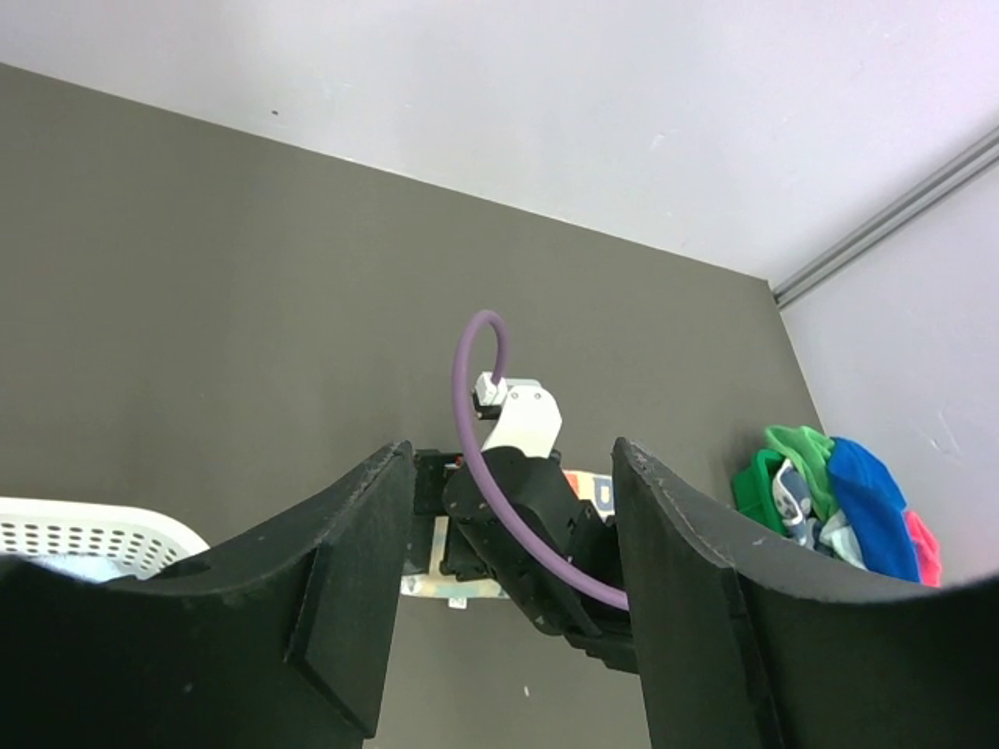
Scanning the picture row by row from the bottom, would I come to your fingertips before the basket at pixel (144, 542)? No.
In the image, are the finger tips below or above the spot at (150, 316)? The finger tips appear below the spot at (150, 316) in the image.
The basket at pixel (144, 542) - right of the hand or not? No
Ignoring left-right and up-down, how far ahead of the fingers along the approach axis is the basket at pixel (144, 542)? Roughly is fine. The basket at pixel (144, 542) is 9 cm ahead.
